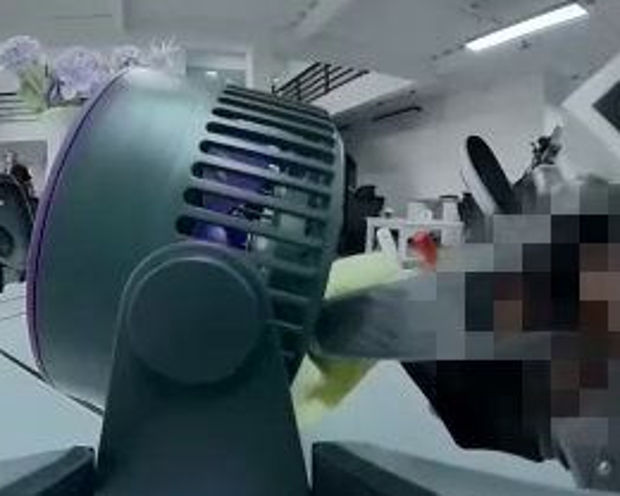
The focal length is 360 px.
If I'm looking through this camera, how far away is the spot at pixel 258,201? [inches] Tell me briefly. Roughly 3.8 in.
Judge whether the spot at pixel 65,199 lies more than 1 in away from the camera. Yes
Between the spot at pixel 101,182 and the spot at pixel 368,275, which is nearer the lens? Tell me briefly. The spot at pixel 101,182, by the look of it.
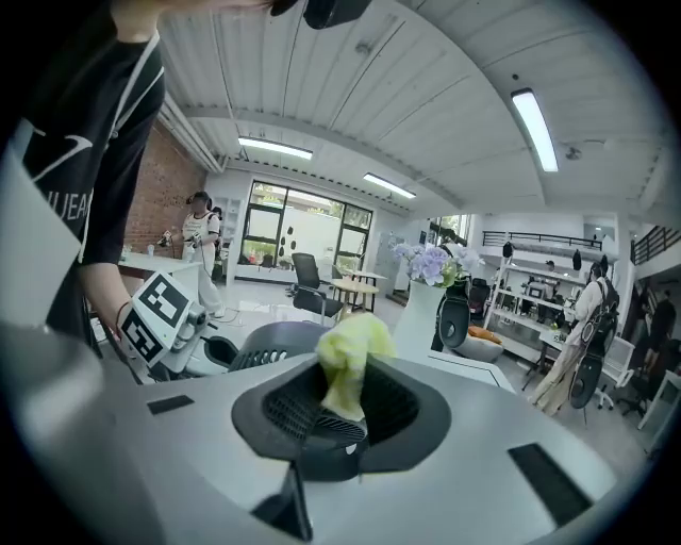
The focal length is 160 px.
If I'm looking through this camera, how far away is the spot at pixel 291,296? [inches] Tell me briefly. Roughly 127.5 in.
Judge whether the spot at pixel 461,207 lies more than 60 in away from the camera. Yes
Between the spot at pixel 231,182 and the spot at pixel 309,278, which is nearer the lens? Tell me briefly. The spot at pixel 309,278, by the look of it.
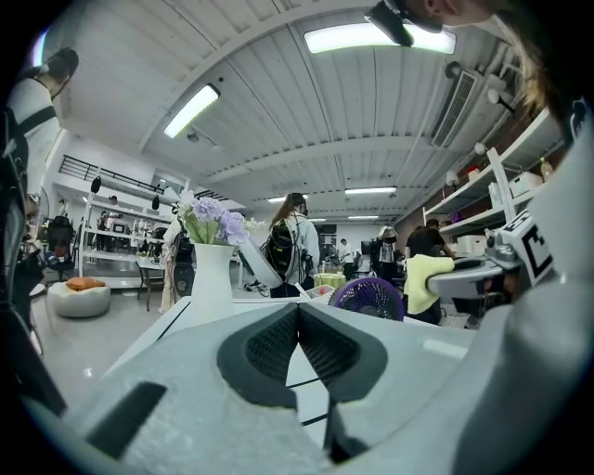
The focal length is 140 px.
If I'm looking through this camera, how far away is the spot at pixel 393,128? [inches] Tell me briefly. Roughly 63.7 in.
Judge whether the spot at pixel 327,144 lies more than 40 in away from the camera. Yes
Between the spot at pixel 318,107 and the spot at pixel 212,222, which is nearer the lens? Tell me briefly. The spot at pixel 212,222, by the look of it.
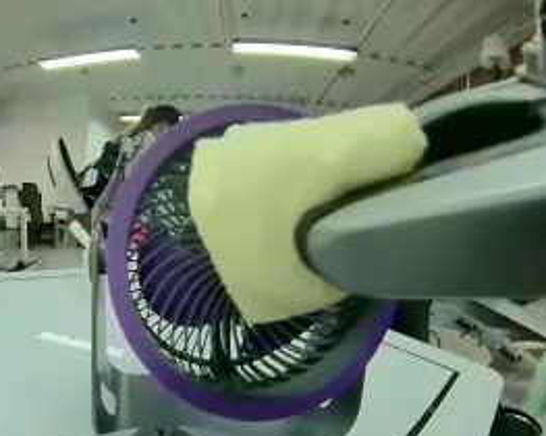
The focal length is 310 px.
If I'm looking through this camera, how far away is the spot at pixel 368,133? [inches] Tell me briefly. Roughly 3.5 in.
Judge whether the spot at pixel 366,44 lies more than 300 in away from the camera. No
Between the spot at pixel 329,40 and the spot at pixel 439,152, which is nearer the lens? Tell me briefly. The spot at pixel 439,152, by the look of it.
